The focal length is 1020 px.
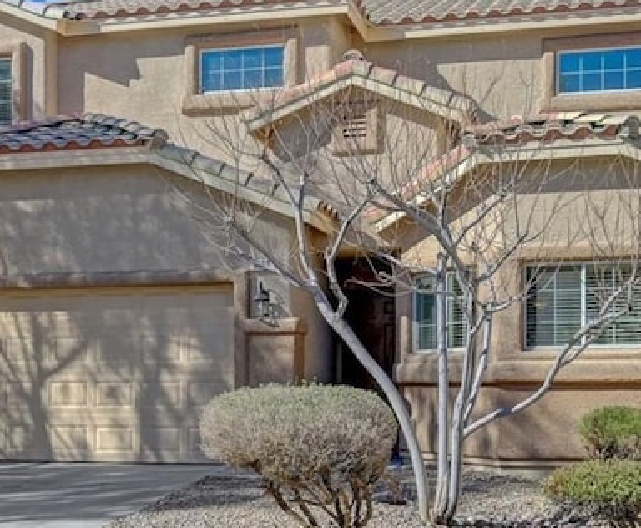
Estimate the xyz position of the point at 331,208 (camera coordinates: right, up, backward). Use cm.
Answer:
(14, 74, -1348)

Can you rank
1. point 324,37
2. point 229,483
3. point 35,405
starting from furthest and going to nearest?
point 324,37 → point 35,405 → point 229,483

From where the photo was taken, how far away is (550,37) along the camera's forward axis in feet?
53.7

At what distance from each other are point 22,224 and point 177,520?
6.21m

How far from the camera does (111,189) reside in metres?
13.8

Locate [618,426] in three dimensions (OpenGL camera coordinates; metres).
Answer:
(3.35, -1.83, -11.65)

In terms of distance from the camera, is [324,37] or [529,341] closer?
[529,341]

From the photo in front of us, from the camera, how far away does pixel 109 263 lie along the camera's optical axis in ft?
44.8

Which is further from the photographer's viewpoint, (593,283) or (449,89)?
(449,89)

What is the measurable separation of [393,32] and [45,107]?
20.1ft

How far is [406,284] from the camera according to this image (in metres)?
10.5

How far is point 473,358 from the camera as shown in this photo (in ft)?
31.3

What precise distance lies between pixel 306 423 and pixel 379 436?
63 centimetres

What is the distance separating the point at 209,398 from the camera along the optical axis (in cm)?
1311

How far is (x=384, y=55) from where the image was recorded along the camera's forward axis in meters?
17.5

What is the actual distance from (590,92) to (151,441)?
342 inches

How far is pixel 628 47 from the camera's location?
53.3 feet

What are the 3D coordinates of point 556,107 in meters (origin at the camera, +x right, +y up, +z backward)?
(3.72, 2.46, -16.17)

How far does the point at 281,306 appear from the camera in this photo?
13140mm

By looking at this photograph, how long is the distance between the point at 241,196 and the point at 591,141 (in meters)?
4.40

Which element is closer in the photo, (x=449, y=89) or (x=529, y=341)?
(x=529, y=341)

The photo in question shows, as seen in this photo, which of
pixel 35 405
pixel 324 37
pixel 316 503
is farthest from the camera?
pixel 324 37

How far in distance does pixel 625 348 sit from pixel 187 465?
5672 mm
